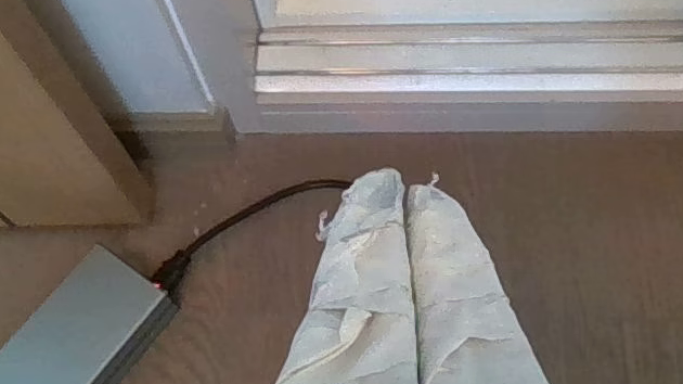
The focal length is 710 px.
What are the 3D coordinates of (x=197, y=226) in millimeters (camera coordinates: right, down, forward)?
(-160, 38, 784)

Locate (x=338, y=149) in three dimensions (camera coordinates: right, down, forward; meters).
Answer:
(-0.003, -0.049, 0.821)

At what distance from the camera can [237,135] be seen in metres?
0.838

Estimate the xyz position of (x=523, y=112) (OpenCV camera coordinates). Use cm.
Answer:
(20.1, -8.8, 79.1)

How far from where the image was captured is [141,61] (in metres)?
0.693

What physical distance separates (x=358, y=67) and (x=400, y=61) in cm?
4.7

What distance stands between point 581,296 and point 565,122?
201mm

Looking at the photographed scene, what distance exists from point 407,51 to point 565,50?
0.172 m

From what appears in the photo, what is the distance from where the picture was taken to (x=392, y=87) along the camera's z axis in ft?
2.545

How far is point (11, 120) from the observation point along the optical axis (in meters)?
0.581

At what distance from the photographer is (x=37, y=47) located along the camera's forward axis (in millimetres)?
531

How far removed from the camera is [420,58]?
2.591 feet

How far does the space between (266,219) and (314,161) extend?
0.090 metres

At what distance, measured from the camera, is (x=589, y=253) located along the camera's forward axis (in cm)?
74.4

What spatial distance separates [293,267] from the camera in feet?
2.474

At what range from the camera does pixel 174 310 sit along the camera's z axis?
28.29 inches

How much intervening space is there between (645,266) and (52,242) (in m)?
0.646

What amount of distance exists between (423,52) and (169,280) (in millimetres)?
373
